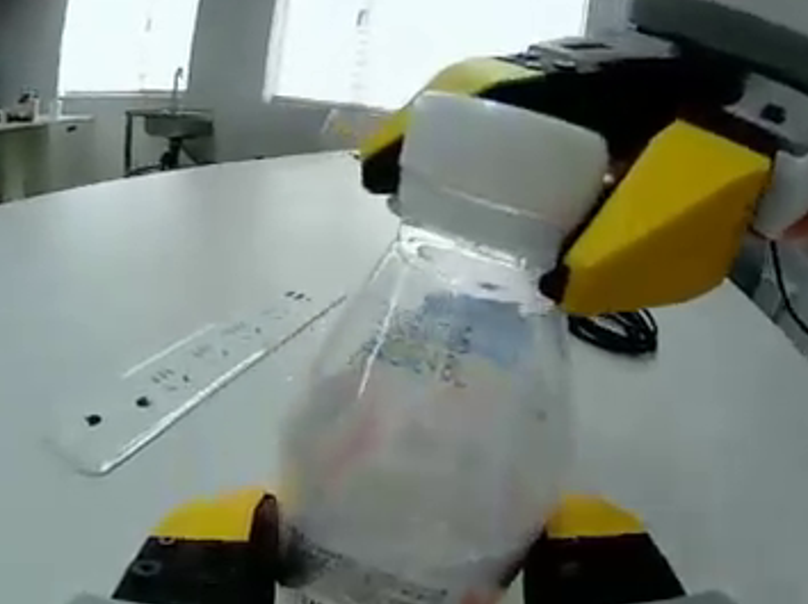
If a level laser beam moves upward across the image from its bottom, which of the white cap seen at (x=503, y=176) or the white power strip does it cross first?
The white power strip

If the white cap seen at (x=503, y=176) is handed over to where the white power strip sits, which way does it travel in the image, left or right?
Left

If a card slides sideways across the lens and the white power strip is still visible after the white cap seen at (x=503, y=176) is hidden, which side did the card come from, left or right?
Right

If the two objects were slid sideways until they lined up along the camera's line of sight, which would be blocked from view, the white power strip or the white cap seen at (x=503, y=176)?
The white power strip

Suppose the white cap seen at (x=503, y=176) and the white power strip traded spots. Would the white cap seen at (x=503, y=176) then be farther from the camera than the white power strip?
Yes

